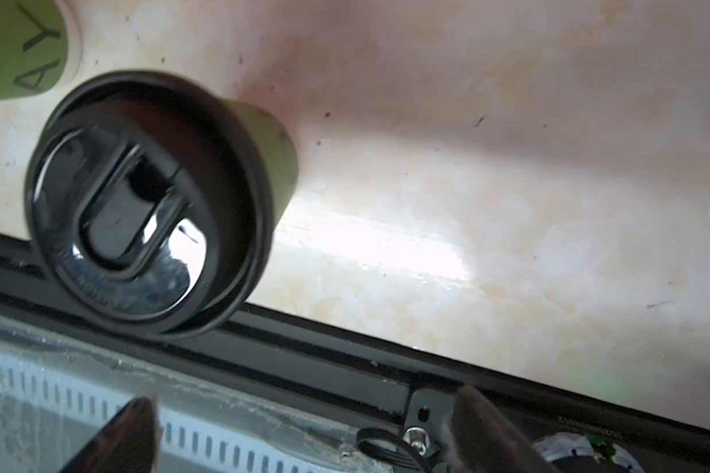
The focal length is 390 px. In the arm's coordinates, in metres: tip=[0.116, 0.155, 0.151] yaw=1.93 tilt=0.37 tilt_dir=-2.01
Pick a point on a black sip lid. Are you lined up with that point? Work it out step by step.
Black sip lid: at (143, 184)
Where the gripper would land: (364, 228)
Offset right in the picture ≈ -0.053 m
Offset up in the picture ≈ 0.046 m
Picture right, in the arm's axes = (cos(yaw), sin(yaw)) = (cos(1.93), sin(1.93)) = (-0.352, 0.936)
Picture up, in the arm's axes = (-sin(yaw), cos(yaw)) = (-0.936, -0.352)
Move = offset right × picture right + offset up × picture up = -0.053 × (-0.352, 0.936) + 0.046 × (-0.936, -0.352) = (-0.024, -0.066) m
New position = tip + move = (0.116, 0.155) + (-0.024, -0.066) = (0.092, 0.089) m
Distance to move = √((-0.024)² + (-0.066)²) = 0.070 m
Lined up (within 0.02 m)? 0.070 ≥ 0.02, so no
